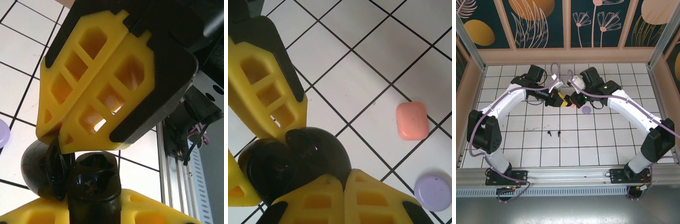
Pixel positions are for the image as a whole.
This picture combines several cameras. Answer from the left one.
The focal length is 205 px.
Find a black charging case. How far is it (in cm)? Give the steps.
Location: (94, 186)
Endpoints: (68, 200), (120, 200)
Apparent span = 120 − 68 = 52 px
Actual span ≈ 1.9 cm
Depth = focal length × actual span / apparent span = 205 × 1.9 / 52 = 7.5 cm
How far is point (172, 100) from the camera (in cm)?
6.8
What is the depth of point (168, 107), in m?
0.072
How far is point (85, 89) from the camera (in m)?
0.082
